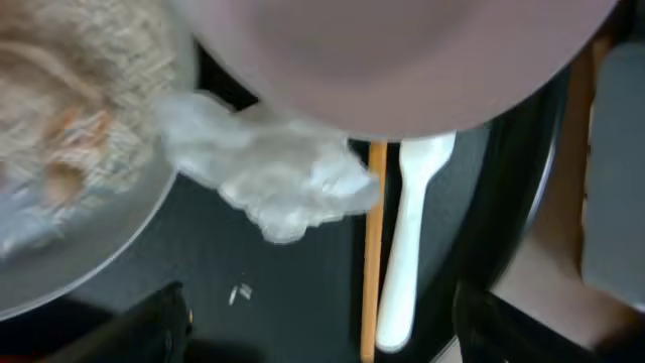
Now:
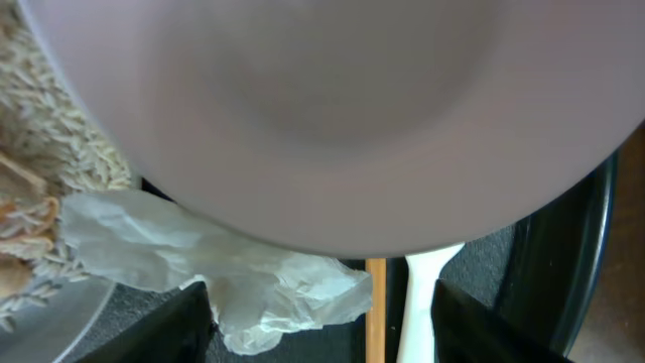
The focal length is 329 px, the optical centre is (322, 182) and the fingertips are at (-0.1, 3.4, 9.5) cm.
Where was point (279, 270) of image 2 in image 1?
[311, 172]
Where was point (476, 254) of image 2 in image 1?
[455, 172]
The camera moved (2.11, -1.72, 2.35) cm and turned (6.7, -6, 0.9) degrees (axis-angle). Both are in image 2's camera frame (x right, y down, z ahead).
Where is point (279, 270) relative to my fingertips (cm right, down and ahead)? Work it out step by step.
In image 1: (311, 172)
Lens distortion: small
With the camera's turn undone = (311, 172) rotated by (-6.7, 6, -0.9) degrees = (346, 211)
Disparity in x = 346 − 279 = 67 px
Pixels from centre = 346 − 322 = 24 px
Depth = (focal length × move right − pixels from centre × move ahead) / disparity = (329 × 2.11 − 24 × 2.35) / 67 = (694.19 − 56.4) / 67 = 637.79 / 67 = 9.5 cm
Right of the camera = (x − centre x) × depth / focal length = (279 − 322) × 9.5 / 329 = -1.2 cm
Down from the camera = (y − centre y) × depth / focal length = (270 − 182) × 9.5 / 329 = 2.5 cm
Offset = (right, down, depth) − fingertips = (-1.2, 2.5, 9.5) − (-0.1, 3.4, 9.5) = (-1.1, -0.9, 0.0) cm
Is that point where the fingertips would close? yes
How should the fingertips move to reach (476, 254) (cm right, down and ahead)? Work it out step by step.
In image 1: (455, 172)
Lens distortion: small
With the camera's turn undone = (455, 172) rotated by (-6.7, 6, -0.9) degrees = (498, 209)
Disparity in y = 209 − 254 = -45 px
Pixels from centre = 209 − 182 = 27 px
Depth = (focal length × move down − pixels from centre × move ahead) / disparity = (329 × (-1.72) − 27 × 2.35) / (-45) = (-565.88 − 63.45) / (-45) = -629.33 / (-45) = 14.0 cm
Right of the camera = (x − centre x) × depth / focal length = (476 − 322) × 14.0 / 329 = 6.6 cm
Down from the camera = (y − centre y) × depth / focal length = (254 − 182) × 14.0 / 329 = 3.1 cm
Offset = (right, down, depth) − fingertips = (6.6, 3.1, 14.0) − (-0.1, 3.4, 9.5) = (6.7, -0.3, 4.5) cm
Is that point where the fingertips would close? no
